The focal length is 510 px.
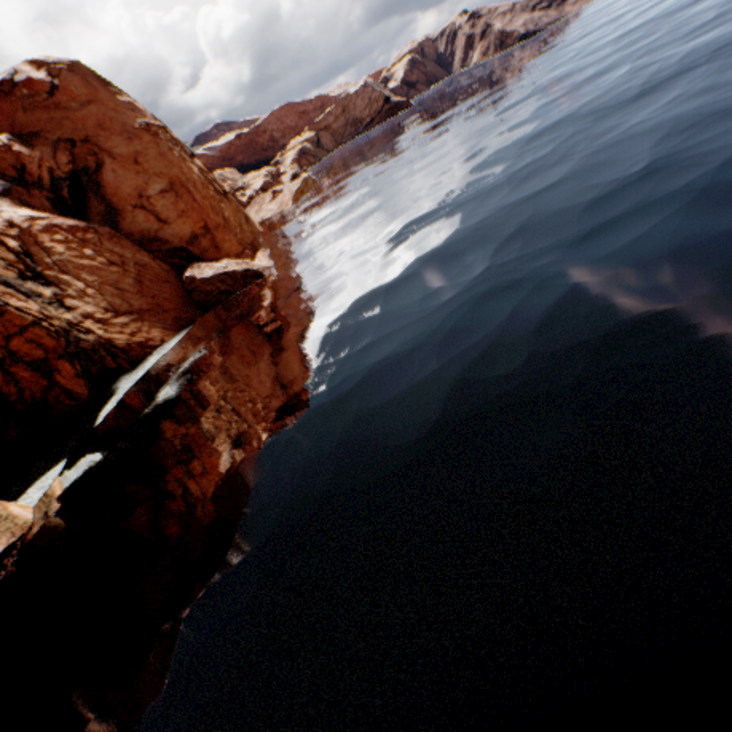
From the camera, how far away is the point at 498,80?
7087cm

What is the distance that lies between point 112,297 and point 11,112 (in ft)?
54.9

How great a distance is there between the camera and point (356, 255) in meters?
30.1

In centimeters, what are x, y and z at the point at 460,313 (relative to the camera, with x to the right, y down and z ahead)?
(320, -168, 1710)

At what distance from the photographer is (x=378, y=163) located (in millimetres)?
59240

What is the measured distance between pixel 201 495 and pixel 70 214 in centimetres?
3155

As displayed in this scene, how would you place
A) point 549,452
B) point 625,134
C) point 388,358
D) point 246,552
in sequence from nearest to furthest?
point 549,452
point 246,552
point 388,358
point 625,134

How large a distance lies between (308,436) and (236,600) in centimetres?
540

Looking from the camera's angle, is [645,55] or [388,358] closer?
[388,358]

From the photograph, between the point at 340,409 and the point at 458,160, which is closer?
the point at 340,409

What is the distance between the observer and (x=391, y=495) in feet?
36.6

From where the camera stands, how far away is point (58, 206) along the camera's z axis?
127 feet

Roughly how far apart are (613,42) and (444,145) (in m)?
20.2

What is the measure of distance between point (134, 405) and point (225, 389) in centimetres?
741

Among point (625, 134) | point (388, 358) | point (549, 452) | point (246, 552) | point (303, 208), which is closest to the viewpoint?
point (549, 452)

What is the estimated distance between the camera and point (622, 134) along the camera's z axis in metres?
24.8

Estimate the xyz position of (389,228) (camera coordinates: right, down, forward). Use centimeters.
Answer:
(156, -806, 3152)

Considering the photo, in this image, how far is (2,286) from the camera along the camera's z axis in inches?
1146

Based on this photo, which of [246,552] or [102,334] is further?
[102,334]

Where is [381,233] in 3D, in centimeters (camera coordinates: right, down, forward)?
(108, -776, 3150)

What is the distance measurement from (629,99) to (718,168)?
52.3 ft

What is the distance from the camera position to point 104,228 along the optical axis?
37.7 m

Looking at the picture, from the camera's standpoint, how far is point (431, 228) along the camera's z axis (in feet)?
89.8
